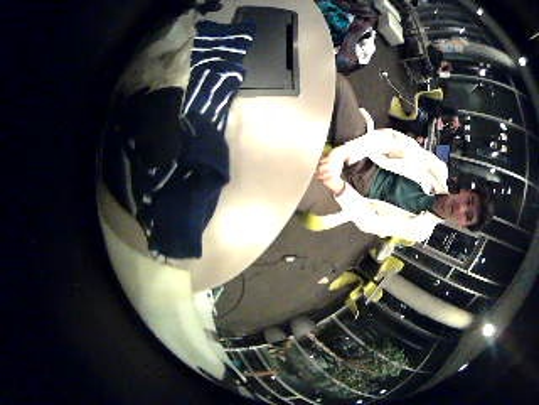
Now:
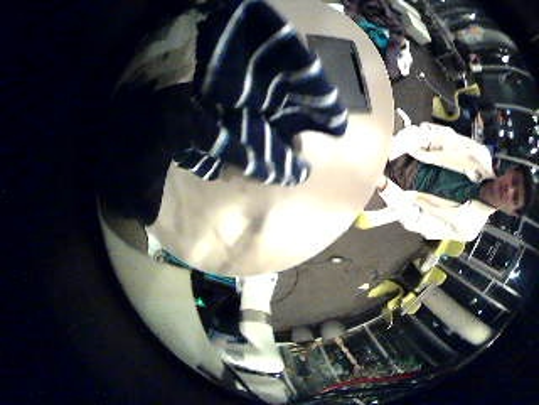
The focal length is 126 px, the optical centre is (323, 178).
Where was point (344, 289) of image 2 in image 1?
[304, 285]
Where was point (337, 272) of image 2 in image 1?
[294, 270]
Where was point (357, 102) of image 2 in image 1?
[279, 81]
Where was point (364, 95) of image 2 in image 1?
[292, 72]
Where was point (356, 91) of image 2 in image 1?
[283, 67]
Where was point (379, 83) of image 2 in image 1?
[319, 61]
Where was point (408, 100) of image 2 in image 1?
[367, 97]
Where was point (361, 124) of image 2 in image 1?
[281, 110]
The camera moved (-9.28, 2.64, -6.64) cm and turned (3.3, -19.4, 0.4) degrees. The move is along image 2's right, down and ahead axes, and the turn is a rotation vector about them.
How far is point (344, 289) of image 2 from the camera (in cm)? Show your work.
In image 1: (304, 285)
Lens distortion: too large to triangulate
Depth by eye ≈ 147.7 cm
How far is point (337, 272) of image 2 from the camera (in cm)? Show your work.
In image 1: (294, 270)
Lens distortion: too large to triangulate
Depth by eye ≈ 134.9 cm
